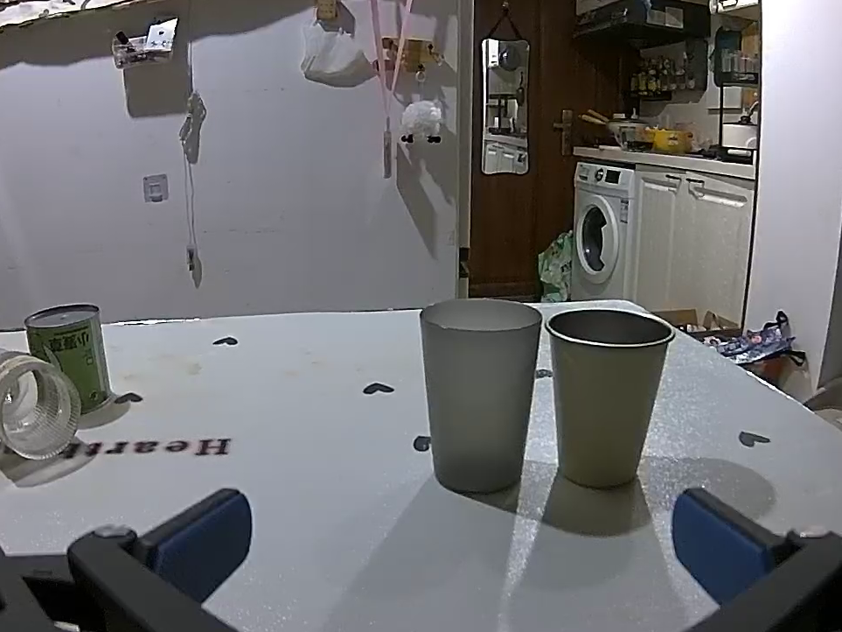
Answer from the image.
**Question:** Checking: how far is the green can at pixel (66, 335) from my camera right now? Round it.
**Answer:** Approx. 47 cm

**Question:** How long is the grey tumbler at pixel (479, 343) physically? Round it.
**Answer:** Approx. 12 cm

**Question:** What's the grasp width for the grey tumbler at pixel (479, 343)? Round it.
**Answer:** Approx. 6 cm

